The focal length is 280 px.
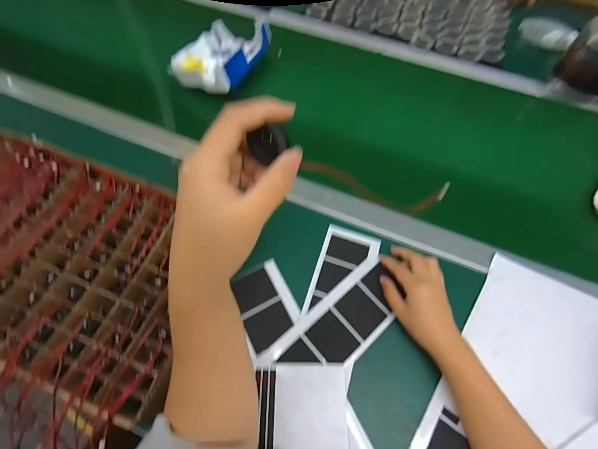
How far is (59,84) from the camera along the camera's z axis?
2.005ft

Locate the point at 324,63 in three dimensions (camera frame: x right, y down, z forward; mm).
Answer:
(56, -349, 609)

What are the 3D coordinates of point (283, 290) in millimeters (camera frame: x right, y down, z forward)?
(-22, 91, 388)

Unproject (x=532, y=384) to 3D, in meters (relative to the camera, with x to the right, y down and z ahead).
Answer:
(0.286, 0.196, 0.345)

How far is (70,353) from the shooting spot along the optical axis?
0.314 metres

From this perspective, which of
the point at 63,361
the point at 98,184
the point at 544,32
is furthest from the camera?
the point at 544,32

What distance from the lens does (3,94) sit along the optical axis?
22.21 inches

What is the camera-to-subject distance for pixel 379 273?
40.1 centimetres

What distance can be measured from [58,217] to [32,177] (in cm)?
8.5

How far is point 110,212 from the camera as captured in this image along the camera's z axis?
1.282 feet

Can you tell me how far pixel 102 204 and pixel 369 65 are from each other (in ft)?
1.939

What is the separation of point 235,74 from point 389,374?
54.7 cm

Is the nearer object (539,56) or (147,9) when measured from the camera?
(539,56)

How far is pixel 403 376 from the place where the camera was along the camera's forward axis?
34.8 cm

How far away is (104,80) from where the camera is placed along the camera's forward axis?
2.286 feet

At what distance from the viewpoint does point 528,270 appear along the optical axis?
39.2 centimetres

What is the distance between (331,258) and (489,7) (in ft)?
2.687

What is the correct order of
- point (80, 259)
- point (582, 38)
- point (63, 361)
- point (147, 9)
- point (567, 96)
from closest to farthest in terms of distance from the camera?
point (63, 361) < point (80, 259) < point (582, 38) < point (567, 96) < point (147, 9)

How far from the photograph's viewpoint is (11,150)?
419 mm

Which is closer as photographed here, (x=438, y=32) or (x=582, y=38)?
(x=582, y=38)

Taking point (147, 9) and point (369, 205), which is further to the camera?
point (147, 9)

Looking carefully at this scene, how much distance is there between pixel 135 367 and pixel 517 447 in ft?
1.306

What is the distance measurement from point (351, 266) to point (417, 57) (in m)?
0.513
